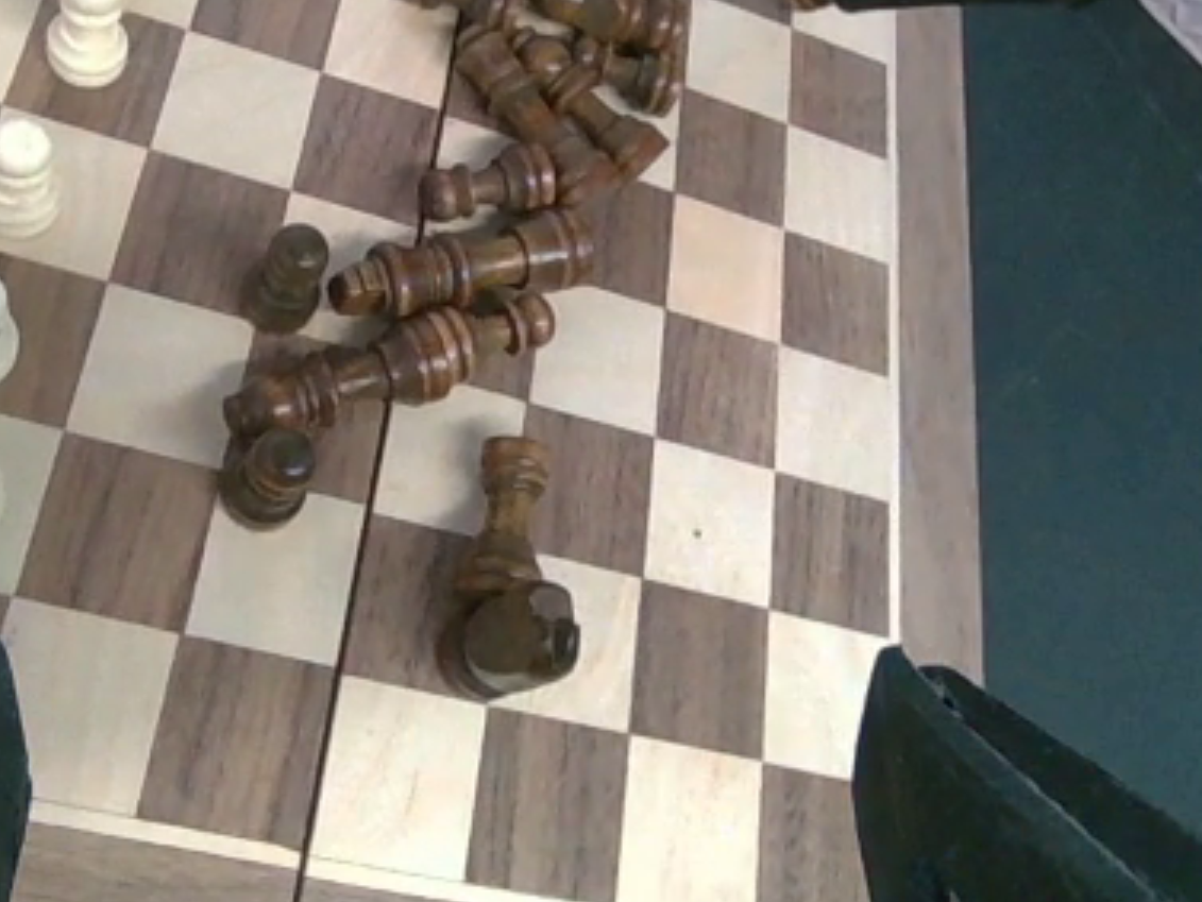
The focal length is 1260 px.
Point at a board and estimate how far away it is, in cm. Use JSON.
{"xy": [231, 702], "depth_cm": 21.8}
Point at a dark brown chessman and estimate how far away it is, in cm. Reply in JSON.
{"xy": [428, 352], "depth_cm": 23.8}
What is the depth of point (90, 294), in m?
0.238
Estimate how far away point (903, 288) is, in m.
0.306
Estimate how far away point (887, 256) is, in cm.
30.9
